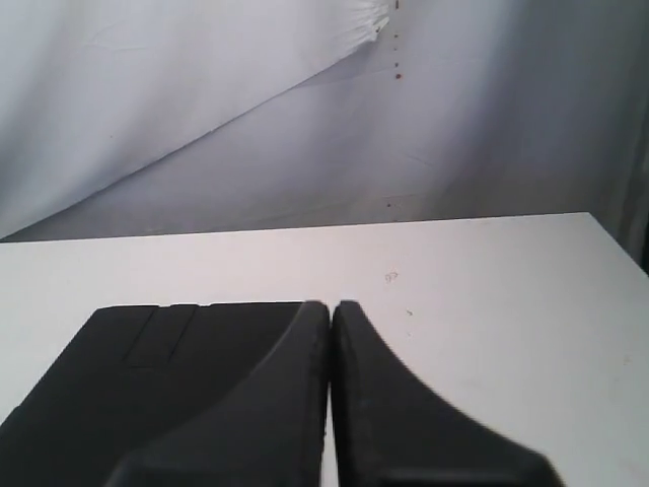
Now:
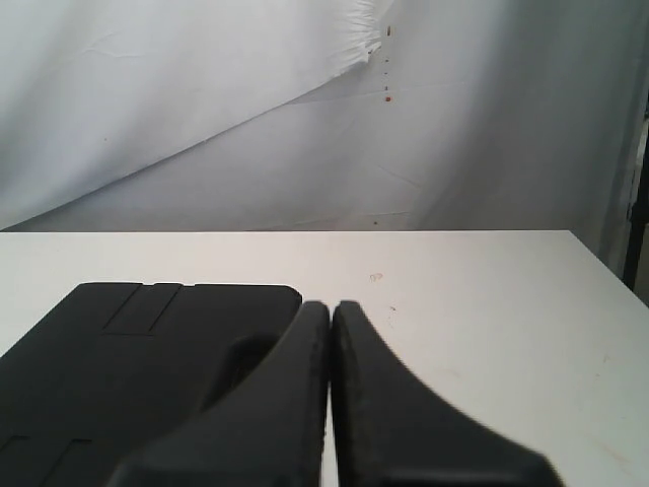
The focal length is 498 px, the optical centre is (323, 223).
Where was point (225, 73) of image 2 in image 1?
[227, 61]
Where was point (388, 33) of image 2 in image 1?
[397, 7]
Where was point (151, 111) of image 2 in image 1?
[154, 105]
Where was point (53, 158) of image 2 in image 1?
[60, 158]
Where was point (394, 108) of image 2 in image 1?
[406, 85]
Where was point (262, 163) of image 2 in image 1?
[270, 151]
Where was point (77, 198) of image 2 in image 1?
[88, 196]
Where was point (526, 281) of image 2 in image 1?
[548, 275]
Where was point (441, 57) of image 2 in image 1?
[452, 30]
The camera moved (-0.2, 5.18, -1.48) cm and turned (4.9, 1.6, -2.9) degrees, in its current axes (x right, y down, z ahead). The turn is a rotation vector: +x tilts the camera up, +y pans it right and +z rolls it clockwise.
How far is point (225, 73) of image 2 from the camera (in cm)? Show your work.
Match in image 1: (227, 61)
Lens distortion: small
With the camera's turn undone = (227, 61) rotated by (-4.9, -1.6, 2.9) degrees = (222, 101)
Parallax in y = 101 - 73 = 28 px
Pixels from centre = 101 - 223 = -122 px
Depth = (focal length · move down - pixels from centre · move ahead) / parallax = (498 · 5.18 - (-122) · (-1.48)) / 28 = (2579.64 - 180.56) / 28 = 2399.08 / 28 = 85.7 cm
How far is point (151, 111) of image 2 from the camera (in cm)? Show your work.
Match in image 1: (154, 105)
Lens distortion: small
With the camera's turn undone = (154, 105) rotated by (-4.9, -1.6, 2.9) degrees = (146, 140)
Parallax in y = 140 - 111 = 29 px
Pixels from centre = 140 - 223 = -83 px
Depth = (focal length · move down - pixels from centre · move ahead) / parallax = (498 · 5.18 - (-83) · (-1.48)) / 29 = (2579.64 - 122.84) / 29 = 2456.8 / 29 = 84.7 cm
